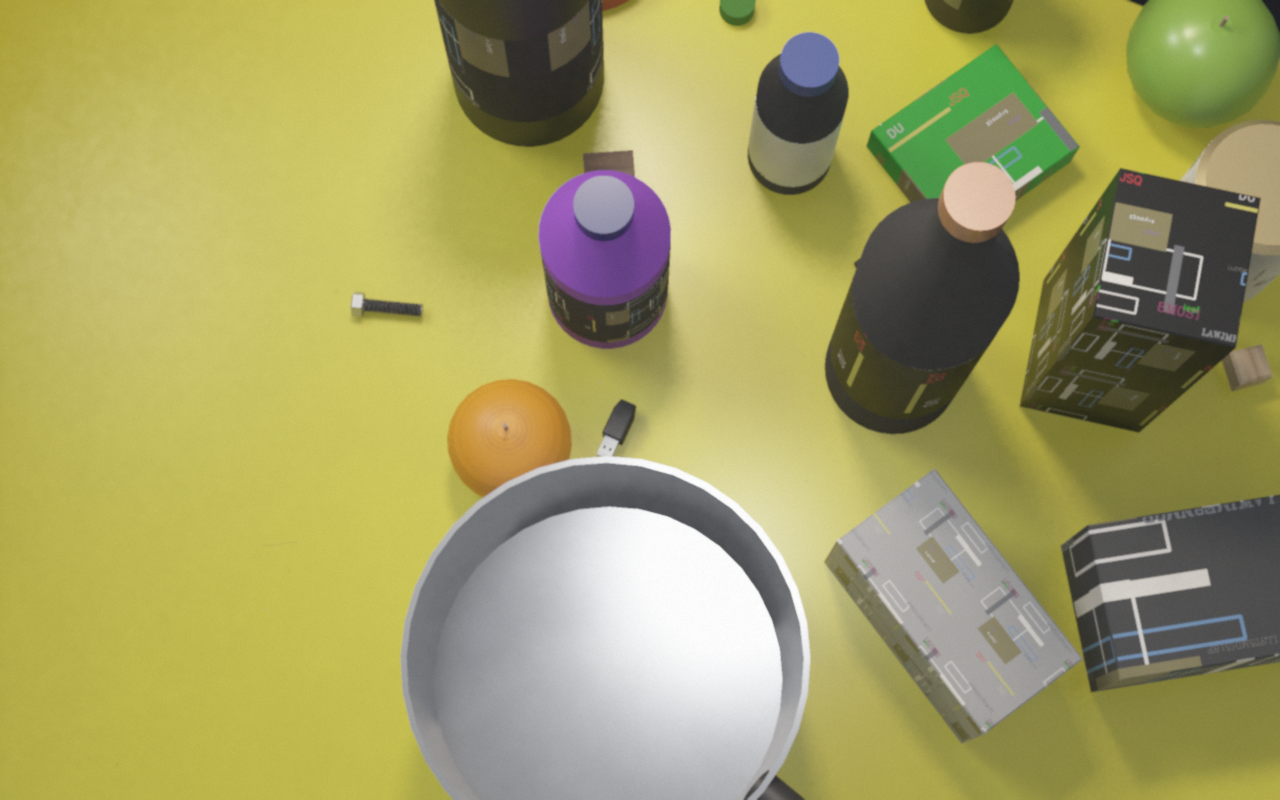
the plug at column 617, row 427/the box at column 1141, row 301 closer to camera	box
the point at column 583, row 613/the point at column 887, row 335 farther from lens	point at column 583, row 613
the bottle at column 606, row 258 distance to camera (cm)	103.8
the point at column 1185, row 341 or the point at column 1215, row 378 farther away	point at column 1215, row 378
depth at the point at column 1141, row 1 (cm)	175.1
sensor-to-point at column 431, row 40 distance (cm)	120.0
